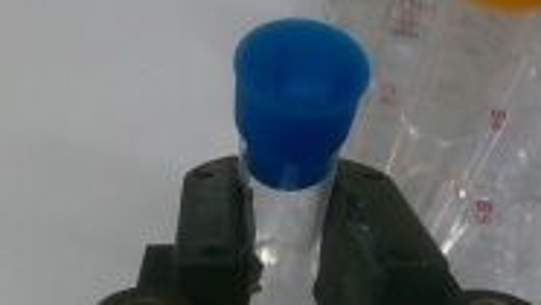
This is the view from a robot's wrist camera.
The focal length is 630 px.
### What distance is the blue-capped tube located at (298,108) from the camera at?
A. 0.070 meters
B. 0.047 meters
A

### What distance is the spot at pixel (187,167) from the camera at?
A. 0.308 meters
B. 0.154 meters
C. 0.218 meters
C

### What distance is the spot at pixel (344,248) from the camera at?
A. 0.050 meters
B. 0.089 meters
B

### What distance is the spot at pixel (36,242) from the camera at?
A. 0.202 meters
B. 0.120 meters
A

